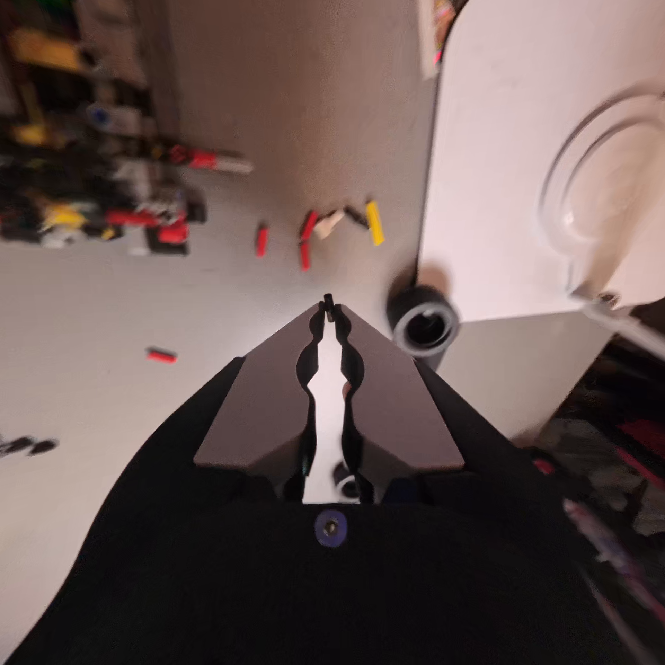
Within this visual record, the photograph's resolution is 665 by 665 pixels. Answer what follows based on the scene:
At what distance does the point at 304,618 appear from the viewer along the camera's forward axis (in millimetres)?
40

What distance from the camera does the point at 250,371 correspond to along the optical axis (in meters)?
0.090

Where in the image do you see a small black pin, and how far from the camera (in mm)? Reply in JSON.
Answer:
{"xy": [328, 300], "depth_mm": 140}

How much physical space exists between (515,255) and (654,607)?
24.8 centimetres

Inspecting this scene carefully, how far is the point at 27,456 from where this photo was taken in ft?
0.640

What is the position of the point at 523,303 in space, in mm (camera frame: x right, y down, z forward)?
(137, -21, 201)

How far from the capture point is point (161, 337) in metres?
0.172

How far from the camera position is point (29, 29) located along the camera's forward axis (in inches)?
3.49

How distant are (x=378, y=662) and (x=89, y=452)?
0.822 feet

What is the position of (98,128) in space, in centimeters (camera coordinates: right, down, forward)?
(-8.8, -7.6, 10.5)

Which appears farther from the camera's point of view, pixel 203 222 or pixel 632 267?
pixel 632 267

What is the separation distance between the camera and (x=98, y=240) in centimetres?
14.2

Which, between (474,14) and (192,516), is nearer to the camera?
(192,516)

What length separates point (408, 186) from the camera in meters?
0.155

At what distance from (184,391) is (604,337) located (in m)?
0.337

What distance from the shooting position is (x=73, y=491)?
0.713ft

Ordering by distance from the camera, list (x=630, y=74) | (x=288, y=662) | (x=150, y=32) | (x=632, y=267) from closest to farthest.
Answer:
(x=288, y=662), (x=150, y=32), (x=630, y=74), (x=632, y=267)

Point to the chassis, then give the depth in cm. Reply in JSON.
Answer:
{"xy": [90, 201], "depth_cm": 9.1}

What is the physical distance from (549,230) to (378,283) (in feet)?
0.361
